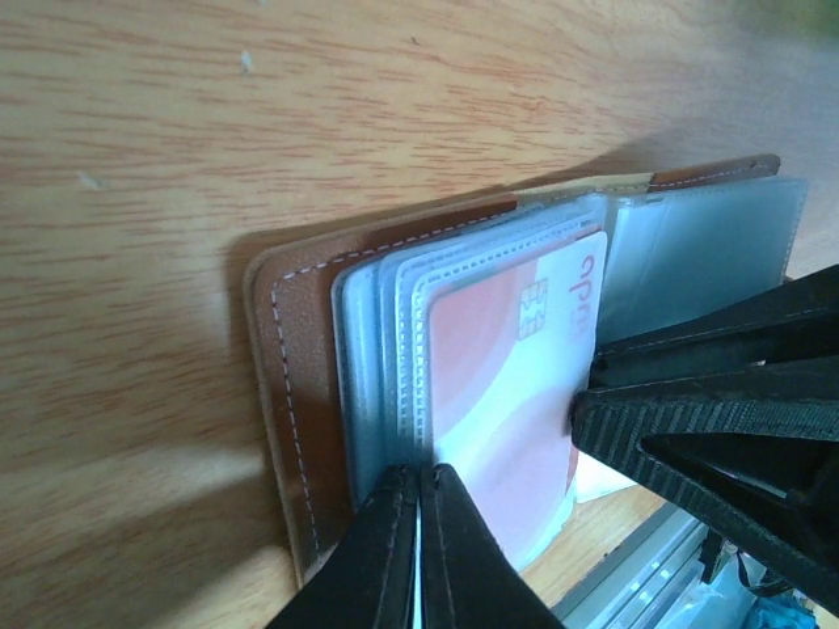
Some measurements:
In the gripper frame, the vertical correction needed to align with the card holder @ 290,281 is 4.4 centimetres up.
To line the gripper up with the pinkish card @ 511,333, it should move 1.7 centimetres to the right and 2.6 centimetres up.
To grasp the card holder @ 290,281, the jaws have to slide left.
